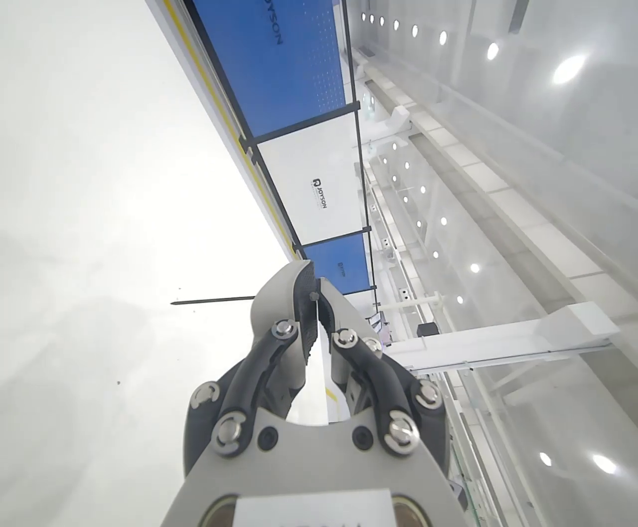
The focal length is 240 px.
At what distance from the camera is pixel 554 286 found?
2.879m

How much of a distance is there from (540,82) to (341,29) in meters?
3.004

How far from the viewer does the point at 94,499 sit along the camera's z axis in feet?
0.406

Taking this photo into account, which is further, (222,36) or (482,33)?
(482,33)

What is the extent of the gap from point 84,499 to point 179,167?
0.976ft

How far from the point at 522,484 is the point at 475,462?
757 mm

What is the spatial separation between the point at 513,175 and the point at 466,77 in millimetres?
2109

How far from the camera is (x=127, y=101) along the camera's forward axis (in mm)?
208

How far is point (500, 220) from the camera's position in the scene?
11.630 feet

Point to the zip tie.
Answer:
[214, 301]

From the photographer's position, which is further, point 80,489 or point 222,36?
point 222,36

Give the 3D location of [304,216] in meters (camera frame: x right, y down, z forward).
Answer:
(-0.116, -0.660, 2.424)

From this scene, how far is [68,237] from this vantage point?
14.3 centimetres

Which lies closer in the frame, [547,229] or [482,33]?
[547,229]

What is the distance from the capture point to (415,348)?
12.468 feet

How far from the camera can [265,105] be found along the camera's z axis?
188.6 centimetres

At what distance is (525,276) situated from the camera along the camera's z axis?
325.6 cm

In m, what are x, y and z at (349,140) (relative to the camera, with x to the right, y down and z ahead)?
(0.302, -1.219, 1.984)
